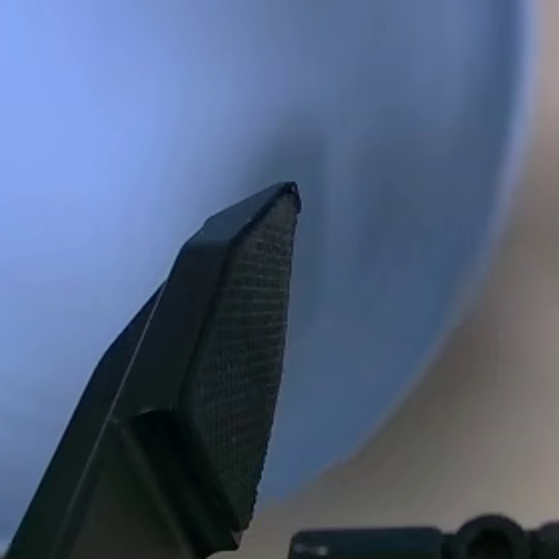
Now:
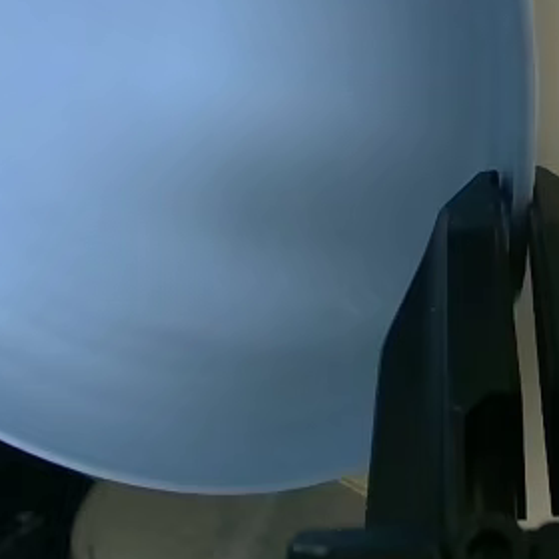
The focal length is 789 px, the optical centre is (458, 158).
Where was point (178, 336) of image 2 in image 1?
[28, 412]
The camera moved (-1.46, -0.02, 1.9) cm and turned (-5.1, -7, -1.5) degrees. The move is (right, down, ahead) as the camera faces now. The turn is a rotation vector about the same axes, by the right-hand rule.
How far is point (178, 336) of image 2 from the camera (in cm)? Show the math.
In image 1: (28, 412)
Lens distortion: too large to triangulate
Estimated depth: about 17.2 cm
